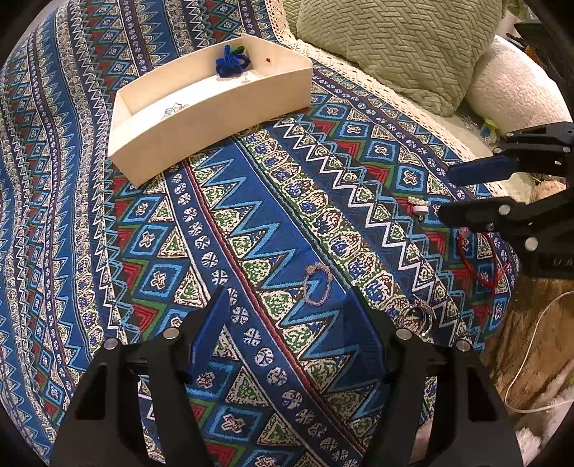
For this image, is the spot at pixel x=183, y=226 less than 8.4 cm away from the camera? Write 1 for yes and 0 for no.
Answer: 0
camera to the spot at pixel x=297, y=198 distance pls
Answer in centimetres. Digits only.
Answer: 15.9
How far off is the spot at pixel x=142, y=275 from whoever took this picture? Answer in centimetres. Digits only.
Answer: 13.8
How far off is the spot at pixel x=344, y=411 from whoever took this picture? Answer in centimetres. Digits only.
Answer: 9.8
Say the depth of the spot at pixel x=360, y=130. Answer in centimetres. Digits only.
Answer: 19.2
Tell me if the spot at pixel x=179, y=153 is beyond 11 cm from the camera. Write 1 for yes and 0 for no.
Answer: 1
